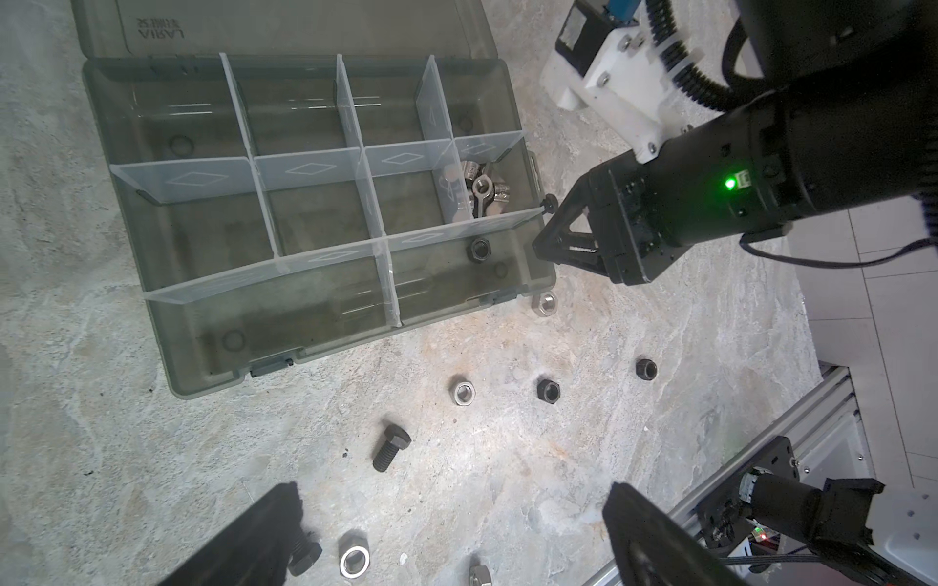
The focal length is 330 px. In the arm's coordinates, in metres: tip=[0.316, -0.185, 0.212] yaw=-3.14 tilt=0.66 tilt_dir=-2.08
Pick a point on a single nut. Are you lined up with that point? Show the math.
Single nut: pixel (479, 248)
Spot straight below the gripper: (366, 398)
Gap right in the picture ~ 0.105 m
Gap up in the picture ~ 0.133 m
Picture right, in the arm's axes = (cos(yaw), sin(yaw)) = (cos(-3.14), sin(-3.14)) = (-1.000, -0.002)
Picture up, in the arm's axes = (-sin(yaw), cos(yaw)) = (0.002, -1.000)
Move = gap right * picture right + gap up * picture up = 0.105 * (-1.000, -0.002) + 0.133 * (0.002, -1.000) = (-0.105, -0.133) m
Target = tip + move = (0.316, -0.185) + (-0.105, -0.133) = (0.211, -0.318) m
Distance to move = sqrt((-0.105)**2 + (-0.133)**2) = 0.169 m
Lined up (within 0.02 m)? 0.169 >= 0.02, so no
